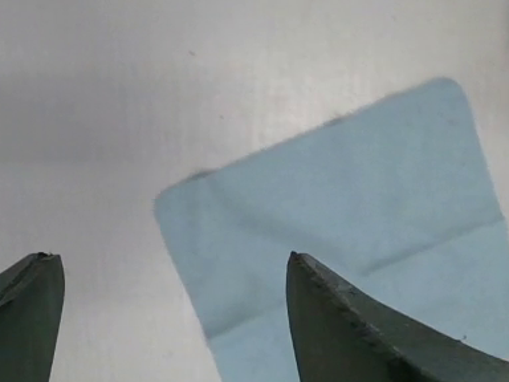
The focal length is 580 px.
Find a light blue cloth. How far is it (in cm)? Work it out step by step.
Position in the image: (367, 194)
Edge pixels: (200, 320), (499, 208)
Size in the image = sqrt((499 - 200)**2 + (320 - 208)**2) = 319 px
True size ~ 14.0 cm
Depth = focal length * true size / size in the image = 580 * 14.0 / 319 = 25.5 cm
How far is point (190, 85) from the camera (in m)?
0.235
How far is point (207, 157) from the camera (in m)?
0.241
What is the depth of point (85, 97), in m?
0.234
